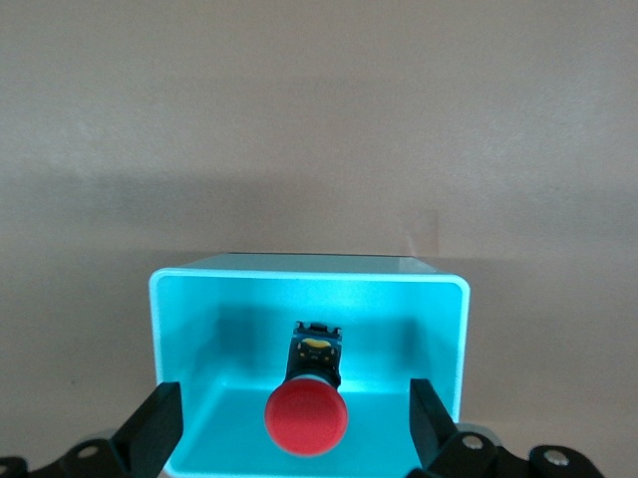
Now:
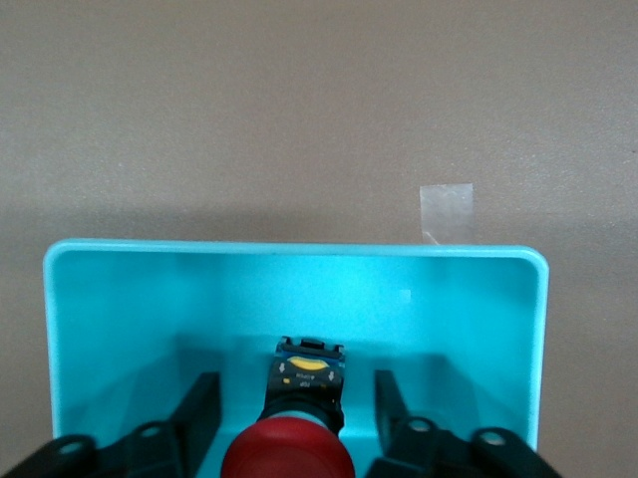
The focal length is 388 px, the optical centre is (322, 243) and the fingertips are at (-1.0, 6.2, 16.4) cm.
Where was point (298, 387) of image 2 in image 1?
[310, 359]
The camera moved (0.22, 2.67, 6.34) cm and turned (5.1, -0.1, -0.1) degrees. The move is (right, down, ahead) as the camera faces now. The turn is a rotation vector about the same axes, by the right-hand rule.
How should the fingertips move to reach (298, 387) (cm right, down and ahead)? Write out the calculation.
Same point in image 1: (310, 359)
Lens distortion: small
With the camera's turn undone = (310, 359) rotated by (-5.1, 0.1, 0.1) degrees = (310, 398)
Disparity in x = 310 - 298 = 12 px
Pixels from centre = 310 - 322 = -12 px
Depth = (focal length * move right - pixels from centre * move ahead) / disparity = (388 * 0.22 - (-12) * 6.34) / 12 = (85.36 - (-76.08)) / 12 = 161.44 / 12 = 13.5 cm
Right of the camera = (x - centre x) * depth / focal length = (298 - 322) * 13.5 / 388 = -0.8 cm
Down from the camera = (y - centre y) * depth / focal length = (387 - 243) * 13.5 / 388 = 5.0 cm
Offset = (right, down, depth) - fingertips = (-0.8, 5.0, 13.5) - (-1.0, 6.2, 16.4) = (0.2, -1.2, -2.9) cm
Is that point where the fingertips would close? maybe
